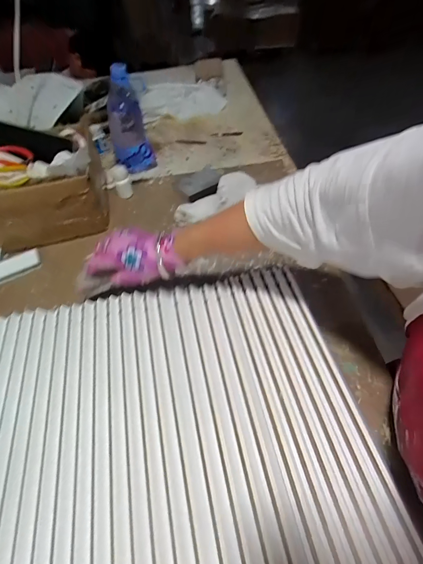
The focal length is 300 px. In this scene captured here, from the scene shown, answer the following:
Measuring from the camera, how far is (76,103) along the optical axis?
968mm

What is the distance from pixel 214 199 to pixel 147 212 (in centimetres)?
19.0

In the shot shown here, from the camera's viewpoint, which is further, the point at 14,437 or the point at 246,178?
the point at 246,178

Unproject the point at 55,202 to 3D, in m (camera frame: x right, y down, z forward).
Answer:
(-0.287, -0.145, 0.548)

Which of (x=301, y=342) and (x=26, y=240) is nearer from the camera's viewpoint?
(x=301, y=342)

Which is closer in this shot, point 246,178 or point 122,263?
point 122,263

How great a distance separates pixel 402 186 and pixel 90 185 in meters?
0.500

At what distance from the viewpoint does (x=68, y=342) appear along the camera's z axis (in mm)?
425

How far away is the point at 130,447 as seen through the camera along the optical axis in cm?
33.8

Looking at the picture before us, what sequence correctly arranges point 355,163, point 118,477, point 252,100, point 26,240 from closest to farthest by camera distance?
point 355,163
point 118,477
point 26,240
point 252,100

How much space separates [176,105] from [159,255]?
0.906m

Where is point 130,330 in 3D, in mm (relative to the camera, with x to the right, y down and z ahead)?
(-118, 70, 432)

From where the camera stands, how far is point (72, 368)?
40.0 cm

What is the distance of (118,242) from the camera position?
441 mm

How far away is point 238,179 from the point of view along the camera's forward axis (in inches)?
24.75

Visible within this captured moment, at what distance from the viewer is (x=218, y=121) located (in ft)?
3.205

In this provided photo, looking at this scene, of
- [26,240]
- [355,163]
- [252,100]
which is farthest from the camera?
[252,100]

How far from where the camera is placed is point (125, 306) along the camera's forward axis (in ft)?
1.511

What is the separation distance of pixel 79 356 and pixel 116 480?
0.533 feet

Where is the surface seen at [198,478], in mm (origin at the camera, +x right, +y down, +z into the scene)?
(-14, 210, 318)

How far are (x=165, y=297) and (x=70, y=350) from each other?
0.153 metres

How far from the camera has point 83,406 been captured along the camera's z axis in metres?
0.366

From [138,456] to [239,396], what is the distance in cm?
13.5
